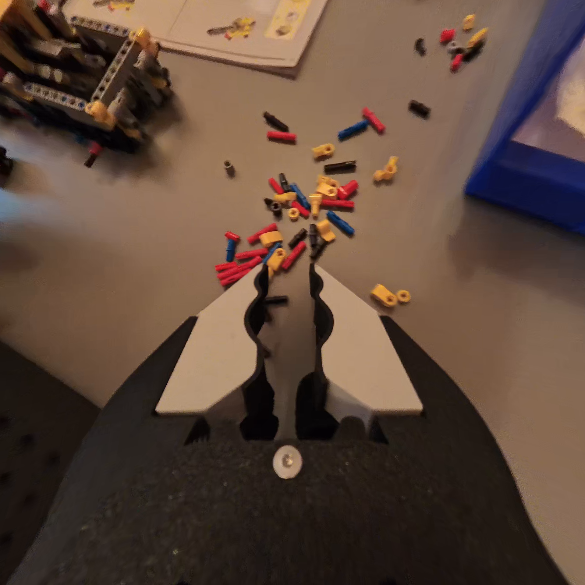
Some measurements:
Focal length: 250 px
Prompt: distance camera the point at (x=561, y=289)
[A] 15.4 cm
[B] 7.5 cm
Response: [A]

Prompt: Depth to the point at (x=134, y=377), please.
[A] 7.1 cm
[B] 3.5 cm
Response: [A]

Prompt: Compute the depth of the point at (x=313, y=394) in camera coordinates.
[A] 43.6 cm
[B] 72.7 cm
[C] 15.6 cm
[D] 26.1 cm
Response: [C]

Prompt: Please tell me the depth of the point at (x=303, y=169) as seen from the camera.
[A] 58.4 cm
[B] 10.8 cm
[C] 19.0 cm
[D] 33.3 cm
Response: [C]

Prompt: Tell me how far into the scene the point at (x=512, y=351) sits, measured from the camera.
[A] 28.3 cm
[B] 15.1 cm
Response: [B]

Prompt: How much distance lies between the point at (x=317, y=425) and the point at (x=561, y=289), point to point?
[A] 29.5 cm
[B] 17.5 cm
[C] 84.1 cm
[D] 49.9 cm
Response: [B]

